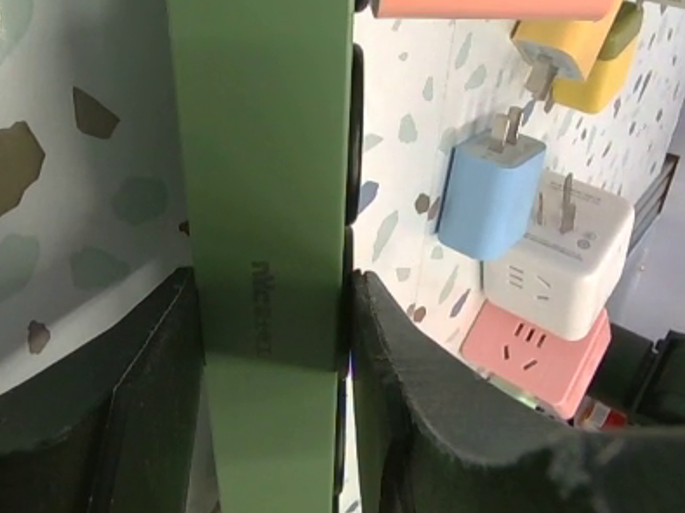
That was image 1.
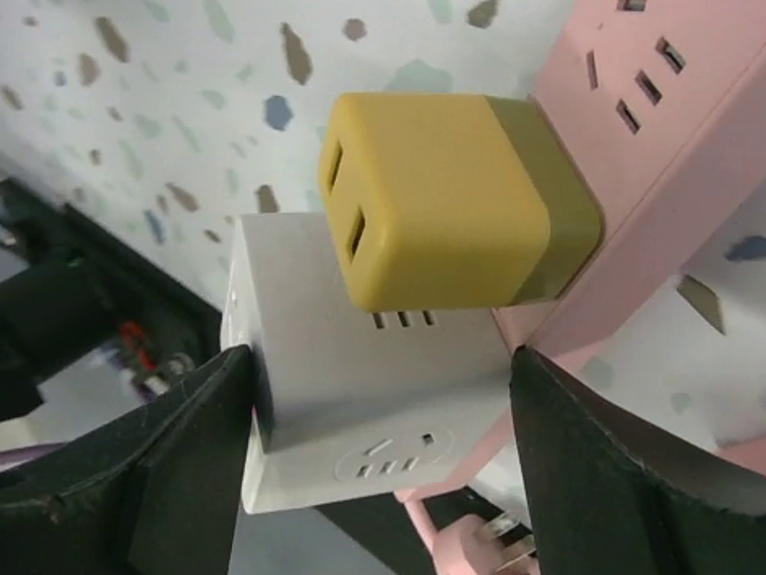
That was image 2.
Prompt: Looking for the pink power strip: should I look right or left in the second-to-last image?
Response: right

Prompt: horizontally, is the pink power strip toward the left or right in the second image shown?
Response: right

